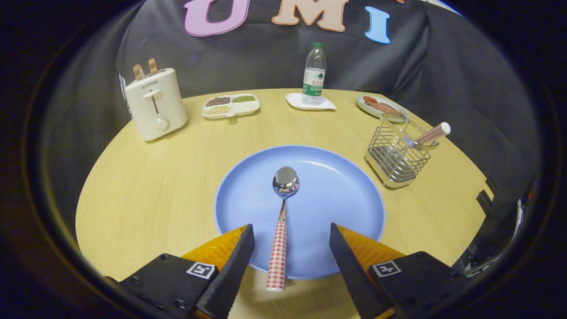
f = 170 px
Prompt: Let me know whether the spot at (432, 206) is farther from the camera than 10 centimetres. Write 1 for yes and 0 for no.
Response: 1

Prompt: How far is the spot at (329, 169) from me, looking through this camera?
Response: Estimated at 24.6 centimetres.

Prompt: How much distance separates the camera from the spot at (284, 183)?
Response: It's about 22.2 centimetres away.

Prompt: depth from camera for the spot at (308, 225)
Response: Depth: 18.1 centimetres.

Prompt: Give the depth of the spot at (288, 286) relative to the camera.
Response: Looks like 12.3 centimetres.

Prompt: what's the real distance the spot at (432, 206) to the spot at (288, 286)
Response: It's about 26.7 centimetres.

